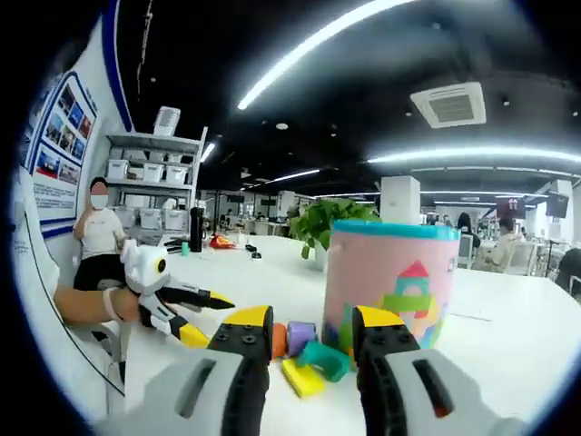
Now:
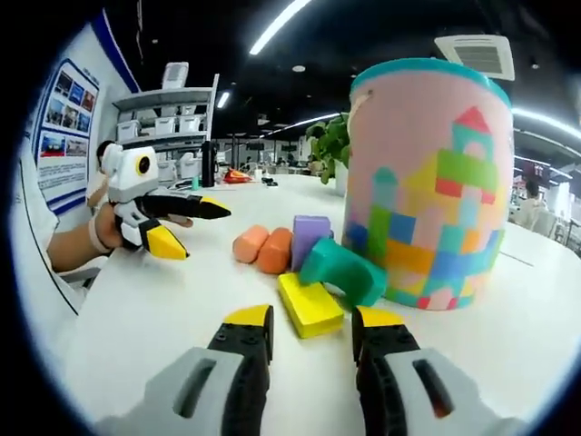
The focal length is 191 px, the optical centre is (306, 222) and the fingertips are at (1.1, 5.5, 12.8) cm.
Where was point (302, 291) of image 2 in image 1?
[298, 370]
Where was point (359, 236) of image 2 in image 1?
[333, 336]
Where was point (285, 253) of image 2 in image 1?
[283, 345]
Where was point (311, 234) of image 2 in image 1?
[302, 339]
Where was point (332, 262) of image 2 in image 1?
[316, 356]
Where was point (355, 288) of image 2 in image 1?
[331, 369]
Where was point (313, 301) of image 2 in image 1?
[305, 377]
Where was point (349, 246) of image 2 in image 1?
[327, 342]
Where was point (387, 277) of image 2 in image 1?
[352, 362]
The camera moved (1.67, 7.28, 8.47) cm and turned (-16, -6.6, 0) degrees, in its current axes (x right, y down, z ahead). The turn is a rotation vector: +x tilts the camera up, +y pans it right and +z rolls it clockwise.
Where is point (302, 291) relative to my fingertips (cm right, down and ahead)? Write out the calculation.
In image 1: (298, 370)
Lens distortion: too large to triangulate
Depth: about 13.4 cm
Right of the camera: about -0.3 cm
Down from the camera: about 5.0 cm
Offset = (right, down, depth) - fingertips = (-0.3, 5.0, 13.4) - (1.1, 5.5, 12.8) = (-1.4, -0.5, 0.6) cm
Between the fingers? maybe
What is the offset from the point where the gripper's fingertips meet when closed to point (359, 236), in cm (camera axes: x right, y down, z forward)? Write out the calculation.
In image 1: (333, 336)
Lens distortion: too large to triangulate
Depth: about 16.8 cm
Right of the camera = (x - centre x) * depth / focal length = (359 - 306) * 16.8 / 191 = 4.7 cm
Down from the camera = (y - centre y) * depth / focal length = (236 - 222) * 16.8 / 191 = 1.2 cm
Offset = (right, down, depth) - fingertips = (4.7, 1.2, 16.8) - (1.1, 5.5, 12.8) = (3.6, -4.3, 4.0) cm
Between the fingers? no
